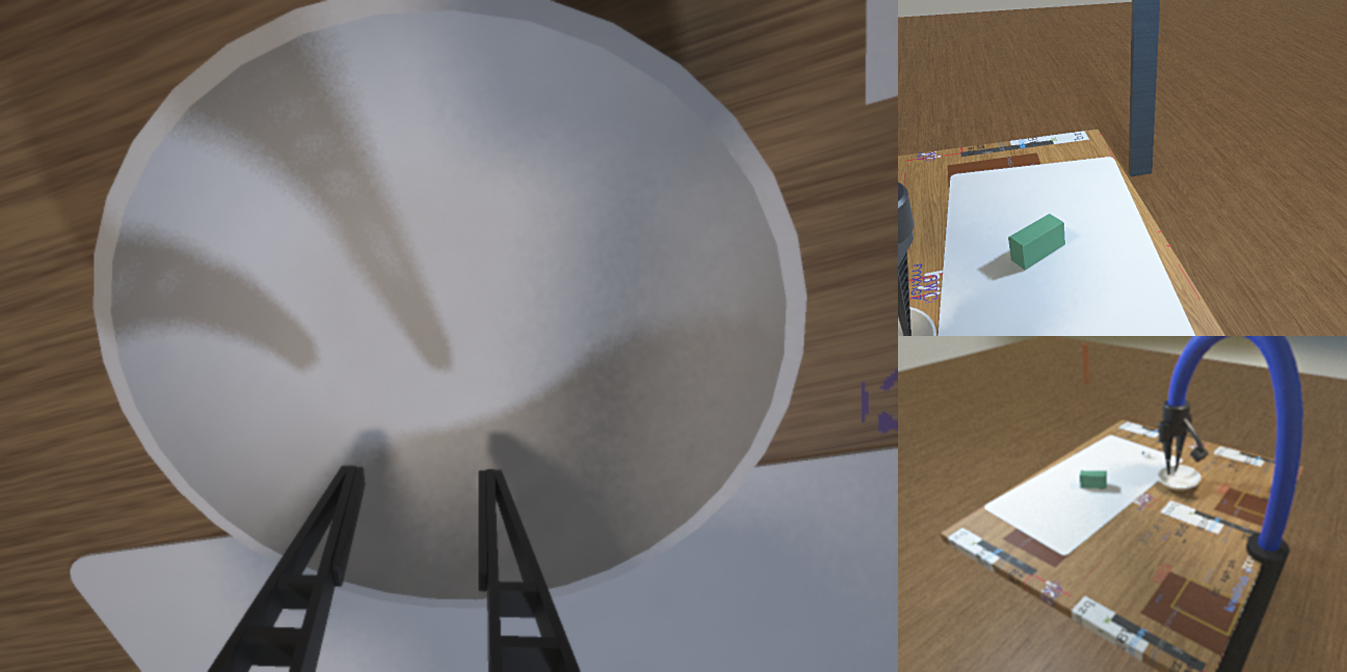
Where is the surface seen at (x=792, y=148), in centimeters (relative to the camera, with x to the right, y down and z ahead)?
(6.4, -3.5, 10.9)

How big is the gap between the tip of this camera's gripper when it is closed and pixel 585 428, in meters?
0.039

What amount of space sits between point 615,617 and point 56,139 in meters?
0.186

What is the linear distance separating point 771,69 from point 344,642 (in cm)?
19.0

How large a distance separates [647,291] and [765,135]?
0.035m

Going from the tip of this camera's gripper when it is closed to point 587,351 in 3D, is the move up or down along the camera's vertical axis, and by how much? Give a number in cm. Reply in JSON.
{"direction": "up", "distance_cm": 2.6}

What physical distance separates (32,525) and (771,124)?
0.700ft

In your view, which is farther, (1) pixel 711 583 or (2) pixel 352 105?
(1) pixel 711 583

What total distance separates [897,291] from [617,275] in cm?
6.0

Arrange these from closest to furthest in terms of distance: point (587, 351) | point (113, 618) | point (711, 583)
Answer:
point (587, 351) → point (711, 583) → point (113, 618)

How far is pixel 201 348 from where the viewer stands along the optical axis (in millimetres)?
119

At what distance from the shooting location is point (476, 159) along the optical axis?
108 millimetres

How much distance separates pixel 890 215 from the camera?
4.49 inches

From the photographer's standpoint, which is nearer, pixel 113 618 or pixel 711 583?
pixel 711 583

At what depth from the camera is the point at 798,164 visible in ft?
0.362

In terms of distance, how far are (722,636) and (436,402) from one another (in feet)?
0.391

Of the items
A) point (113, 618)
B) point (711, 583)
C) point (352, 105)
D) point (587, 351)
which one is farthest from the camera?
point (113, 618)

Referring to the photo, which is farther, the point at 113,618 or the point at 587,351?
the point at 113,618

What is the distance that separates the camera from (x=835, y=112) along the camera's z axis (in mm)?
106

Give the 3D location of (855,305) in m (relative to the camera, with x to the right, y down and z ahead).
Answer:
(0.085, -0.006, 0.123)

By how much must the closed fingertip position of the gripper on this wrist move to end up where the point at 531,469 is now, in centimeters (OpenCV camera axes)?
(2.5, 0.2, 1.4)

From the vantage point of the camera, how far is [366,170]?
11.0 centimetres

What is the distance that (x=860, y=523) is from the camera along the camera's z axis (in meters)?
0.151

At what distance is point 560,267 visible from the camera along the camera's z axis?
0.387 feet

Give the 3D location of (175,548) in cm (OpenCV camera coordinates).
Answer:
(-8.0, 6.2, 17.1)

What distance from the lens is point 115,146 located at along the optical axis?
0.382ft

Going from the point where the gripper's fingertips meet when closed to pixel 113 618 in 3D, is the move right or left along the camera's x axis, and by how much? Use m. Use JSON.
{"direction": "left", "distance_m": 0.102}
